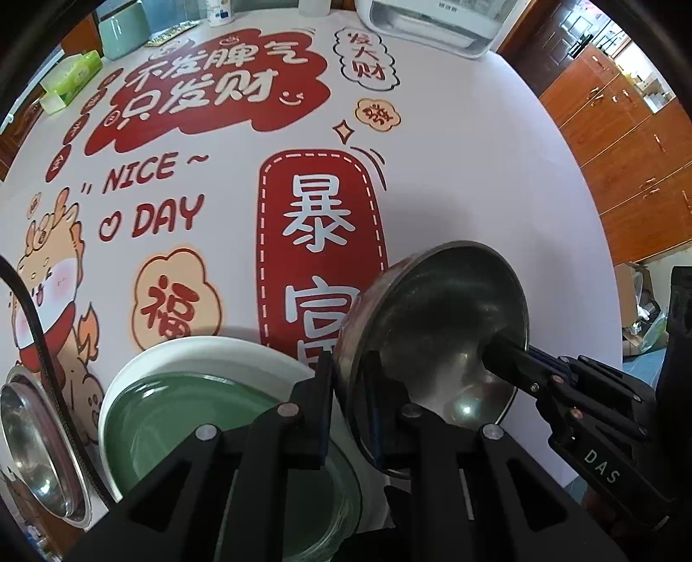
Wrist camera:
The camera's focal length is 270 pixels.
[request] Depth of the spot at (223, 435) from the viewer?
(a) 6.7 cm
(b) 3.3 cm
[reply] (a)
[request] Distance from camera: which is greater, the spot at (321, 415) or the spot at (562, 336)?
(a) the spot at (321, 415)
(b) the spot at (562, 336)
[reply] (b)
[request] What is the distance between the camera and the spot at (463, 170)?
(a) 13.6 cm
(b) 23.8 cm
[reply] (b)
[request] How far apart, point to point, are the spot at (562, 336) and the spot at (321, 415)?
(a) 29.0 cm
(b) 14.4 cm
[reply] (a)
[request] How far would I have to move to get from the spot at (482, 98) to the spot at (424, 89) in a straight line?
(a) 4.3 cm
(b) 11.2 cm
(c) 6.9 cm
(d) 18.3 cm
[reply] (b)
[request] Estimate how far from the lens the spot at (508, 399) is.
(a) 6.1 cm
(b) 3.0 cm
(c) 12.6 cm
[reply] (c)
